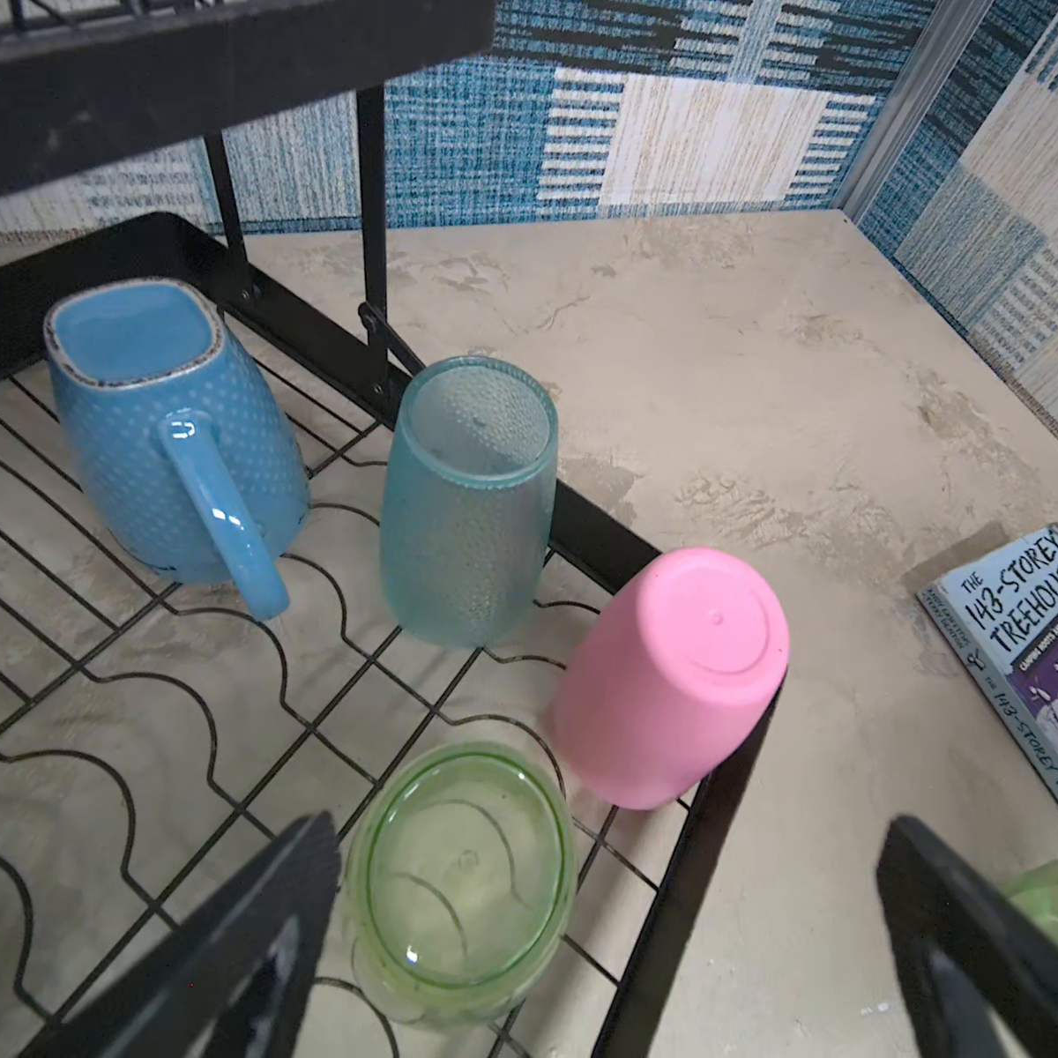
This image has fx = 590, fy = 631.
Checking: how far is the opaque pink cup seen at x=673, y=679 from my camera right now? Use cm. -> 19.7 centimeters.
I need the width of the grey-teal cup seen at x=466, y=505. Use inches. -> 2.6 inches.
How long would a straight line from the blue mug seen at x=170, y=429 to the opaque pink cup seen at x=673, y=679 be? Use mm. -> 190 millimeters.
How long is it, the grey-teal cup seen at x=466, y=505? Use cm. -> 12.7 centimeters.
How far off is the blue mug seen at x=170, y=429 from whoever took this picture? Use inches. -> 8.1 inches.
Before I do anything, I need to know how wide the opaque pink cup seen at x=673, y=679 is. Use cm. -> 6.7 centimeters.
